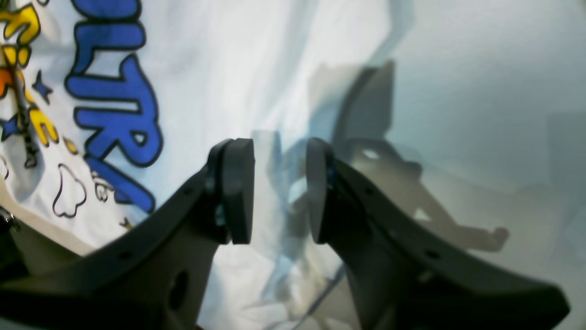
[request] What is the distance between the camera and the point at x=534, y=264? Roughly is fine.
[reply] Around 11 centimetres.
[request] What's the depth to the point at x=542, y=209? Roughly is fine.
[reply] Around 10 centimetres.
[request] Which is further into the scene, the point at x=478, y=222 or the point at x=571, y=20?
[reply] The point at x=478, y=222.
